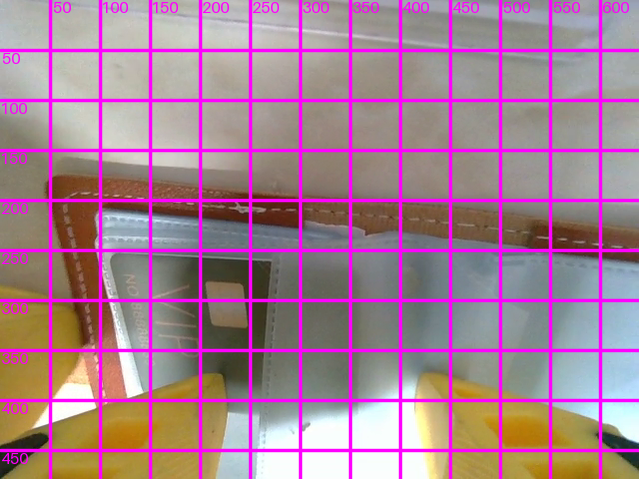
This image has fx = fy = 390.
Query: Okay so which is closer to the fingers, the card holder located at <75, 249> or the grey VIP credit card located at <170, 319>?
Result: grey VIP credit card
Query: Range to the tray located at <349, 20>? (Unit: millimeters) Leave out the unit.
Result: 68
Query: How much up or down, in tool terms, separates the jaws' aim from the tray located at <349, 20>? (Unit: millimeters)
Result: up: 78
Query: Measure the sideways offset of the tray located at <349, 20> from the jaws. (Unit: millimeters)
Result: right: 5
